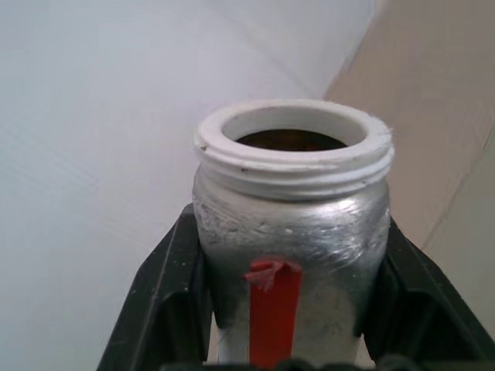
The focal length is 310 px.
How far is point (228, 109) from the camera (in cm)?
7.0
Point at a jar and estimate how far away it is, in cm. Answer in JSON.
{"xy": [291, 187], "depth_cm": 5.3}
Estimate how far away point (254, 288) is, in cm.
6.1
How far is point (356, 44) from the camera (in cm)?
58.5
